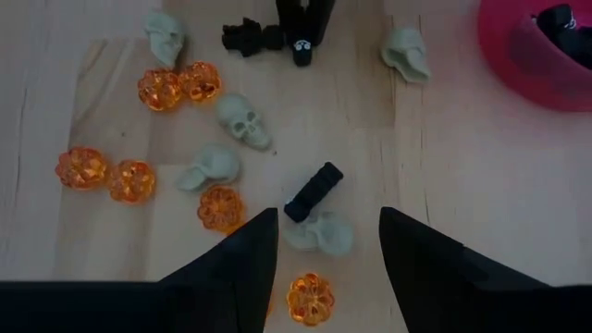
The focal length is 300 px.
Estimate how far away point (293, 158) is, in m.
0.17
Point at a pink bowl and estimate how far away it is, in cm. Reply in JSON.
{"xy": [535, 68], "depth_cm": 14.9}
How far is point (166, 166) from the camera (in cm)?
16.8
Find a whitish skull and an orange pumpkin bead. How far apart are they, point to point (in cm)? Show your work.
Whitish skull: pixel (239, 118), depth: about 15.5 cm
Orange pumpkin bead: pixel (311, 301), depth: about 14.2 cm
Gap in the image plane: about 9.5 cm
Depth gap = 15.5 - 14.2 = 1.3 cm
Total distance = sqrt(gap in the image plane^2 + depth gap^2) = sqrt(9.5^2 + 1.3^2) = 9.6 cm
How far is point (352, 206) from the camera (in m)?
0.16
